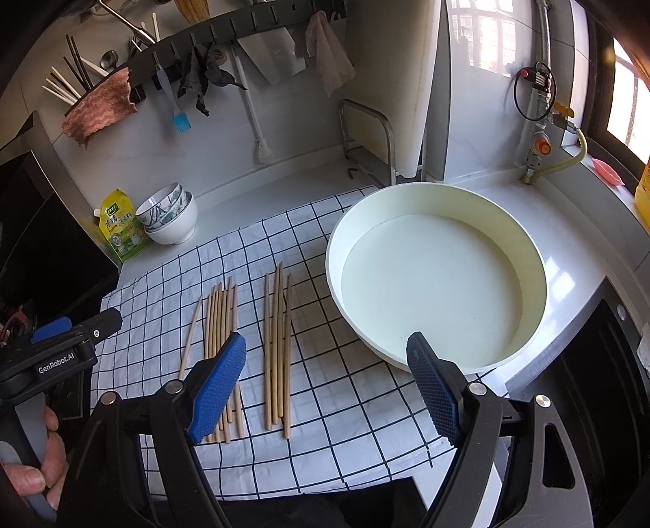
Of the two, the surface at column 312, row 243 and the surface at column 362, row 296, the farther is the surface at column 312, row 243.
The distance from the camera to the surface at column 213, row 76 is 30cm.
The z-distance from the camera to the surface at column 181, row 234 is 47cm.
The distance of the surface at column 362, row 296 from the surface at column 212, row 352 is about 23cm.
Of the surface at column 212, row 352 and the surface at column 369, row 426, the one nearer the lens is the surface at column 369, row 426.
